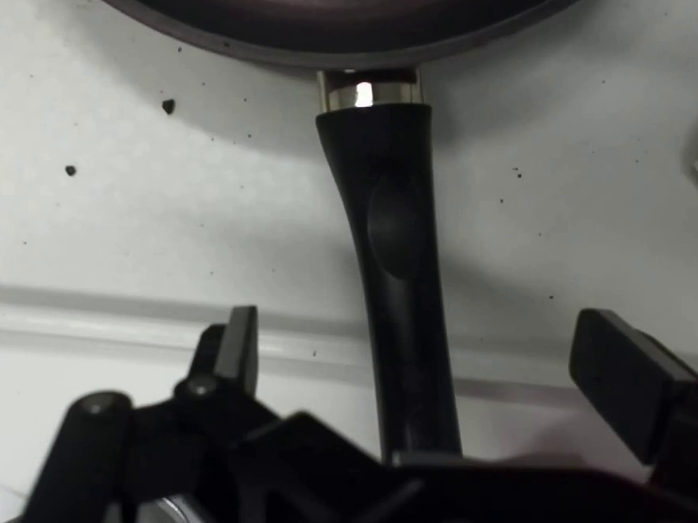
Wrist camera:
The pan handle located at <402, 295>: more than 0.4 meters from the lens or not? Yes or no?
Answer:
No.
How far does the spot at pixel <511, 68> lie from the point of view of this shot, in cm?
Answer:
Around 26.3 centimeters.
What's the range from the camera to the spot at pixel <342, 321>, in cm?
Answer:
Around 26.1 centimeters.
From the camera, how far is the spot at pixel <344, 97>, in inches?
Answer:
Around 8.3 inches.
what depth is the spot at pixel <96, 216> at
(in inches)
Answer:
Around 9.9 inches.
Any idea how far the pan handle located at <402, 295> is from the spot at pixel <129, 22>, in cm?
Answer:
Around 17.5 centimeters.
